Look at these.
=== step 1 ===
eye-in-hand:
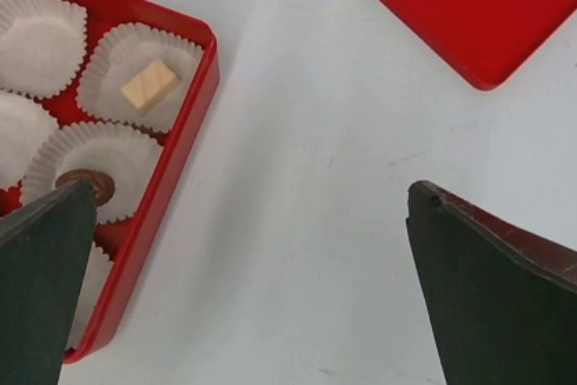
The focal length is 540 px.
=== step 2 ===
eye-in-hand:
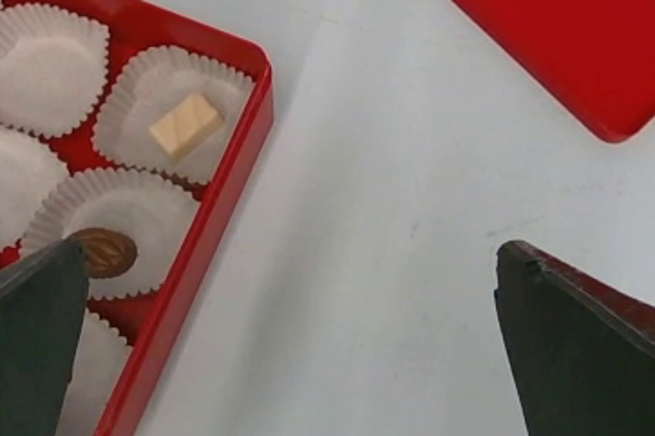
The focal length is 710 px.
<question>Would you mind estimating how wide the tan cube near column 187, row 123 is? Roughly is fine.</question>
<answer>A gripper closing on the tan cube near column 187, row 123 needs an opening of about 22 mm.</answer>
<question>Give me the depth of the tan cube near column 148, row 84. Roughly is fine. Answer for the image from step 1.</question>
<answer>Measured from the camera, the tan cube near column 148, row 84 is 349 mm away.</answer>
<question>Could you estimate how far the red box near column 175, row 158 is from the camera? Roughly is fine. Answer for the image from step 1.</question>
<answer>From where the picture was taken, the red box near column 175, row 158 is about 319 mm away.</answer>
